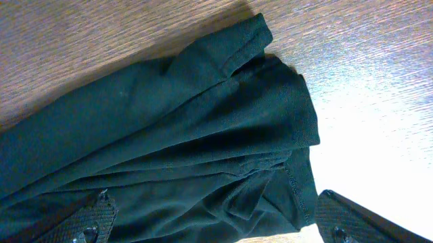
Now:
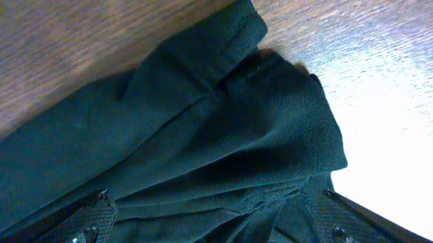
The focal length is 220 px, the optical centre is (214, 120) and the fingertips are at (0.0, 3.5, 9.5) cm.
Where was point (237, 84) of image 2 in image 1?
[247, 75]
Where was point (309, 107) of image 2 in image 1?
[296, 97]
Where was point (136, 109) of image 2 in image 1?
[171, 85]
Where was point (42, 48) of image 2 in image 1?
[99, 38]
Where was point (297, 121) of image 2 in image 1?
[287, 106]
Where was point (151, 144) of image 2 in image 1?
[177, 112]
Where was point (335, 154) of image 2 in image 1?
[312, 133]
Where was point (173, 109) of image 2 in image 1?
[198, 88]
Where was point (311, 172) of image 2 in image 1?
[294, 145]
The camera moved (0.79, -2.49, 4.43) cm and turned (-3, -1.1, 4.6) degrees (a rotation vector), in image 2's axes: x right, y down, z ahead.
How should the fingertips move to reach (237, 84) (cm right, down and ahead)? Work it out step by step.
Same point in image 1: (247, 75)
Lens distortion: small
Corrected for the turn = (247, 75) rotated by (3, 1.1, -4.6) degrees = (248, 60)
Parallax in y = 60 - 84 = -24 px
Pixels from centre = 60 - 120 = -60 px
Depth = (focal length * move down - pixels from centre * move ahead) / parallax = (220 * (-2.49) - (-60) * 4.43) / (-24) = (-547.8 - (-265.8)) / (-24) = -282 / (-24) = 11.8 cm
Right of the camera = (x - centre x) * depth / focal length = (237 - 214) * 11.8 / 220 = 1.2 cm
Down from the camera = (y - centre y) * depth / focal length = (84 - 120) * 11.8 / 220 = -1.9 cm
Offset = (right, down, depth) - fingertips = (1.2, -1.9, 11.8) - (0.0, 3.5, 9.5) = (1.2, -5.4, 2.3) cm
Between the fingers? no
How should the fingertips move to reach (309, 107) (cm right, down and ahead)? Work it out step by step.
Same point in image 1: (296, 97)
Lens distortion: small
Corrected for the turn = (296, 97) rotated by (3, 1.1, -4.6) degrees = (299, 78)
Parallax in y = 78 - 107 = -29 px
Pixels from centre = 78 - 120 = -42 px
Depth = (focal length * move down - pixels from centre * move ahead) / parallax = (220 * (-2.49) - (-42) * 4.43) / (-29) = (-547.8 - (-186.06)) / (-29) = -361.74 / (-29) = 12.5 cm
Right of the camera = (x - centre x) * depth / focal length = (309 - 214) * 12.5 / 220 = 5.4 cm
Down from the camera = (y - centre y) * depth / focal length = (107 - 120) * 12.5 / 220 = -0.7 cm
Offset = (right, down, depth) - fingertips = (5.4, -0.7, 12.5) - (0.0, 3.5, 9.5) = (5.4, -4.2, 3.0) cm
Between the fingers? no
